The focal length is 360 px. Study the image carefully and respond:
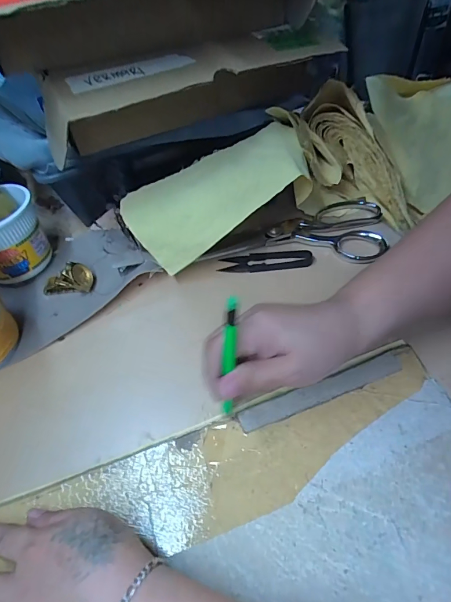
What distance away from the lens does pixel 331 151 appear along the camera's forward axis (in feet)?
1.382

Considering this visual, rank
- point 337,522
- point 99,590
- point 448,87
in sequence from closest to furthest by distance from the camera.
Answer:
point 99,590 < point 337,522 < point 448,87

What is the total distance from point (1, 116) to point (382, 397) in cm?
48.1

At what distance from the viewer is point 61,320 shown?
0.362 metres

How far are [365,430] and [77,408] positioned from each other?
9.17 inches

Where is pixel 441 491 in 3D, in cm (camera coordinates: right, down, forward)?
(14.1, 12.4, 23.3)

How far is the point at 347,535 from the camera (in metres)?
0.225

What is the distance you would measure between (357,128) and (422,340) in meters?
0.245

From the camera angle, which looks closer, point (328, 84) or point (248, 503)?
point (248, 503)

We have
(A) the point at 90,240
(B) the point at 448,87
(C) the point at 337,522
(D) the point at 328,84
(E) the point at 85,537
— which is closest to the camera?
(E) the point at 85,537

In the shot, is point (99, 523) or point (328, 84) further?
point (328, 84)

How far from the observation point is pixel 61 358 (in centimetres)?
33.7

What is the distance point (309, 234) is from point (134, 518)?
30.8 centimetres

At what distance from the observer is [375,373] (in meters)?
0.286

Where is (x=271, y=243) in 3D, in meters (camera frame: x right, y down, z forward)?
(0.049, -0.063, 0.388)

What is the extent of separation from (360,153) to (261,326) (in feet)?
0.950

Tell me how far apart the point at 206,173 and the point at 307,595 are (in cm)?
33.8

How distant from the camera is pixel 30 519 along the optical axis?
0.240 m

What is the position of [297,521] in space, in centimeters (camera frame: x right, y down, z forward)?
(4.7, 14.3, 23.3)

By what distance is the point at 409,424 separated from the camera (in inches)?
10.27

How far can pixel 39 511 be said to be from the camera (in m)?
0.247

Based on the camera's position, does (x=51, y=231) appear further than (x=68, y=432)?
Yes

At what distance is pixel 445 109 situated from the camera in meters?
0.511
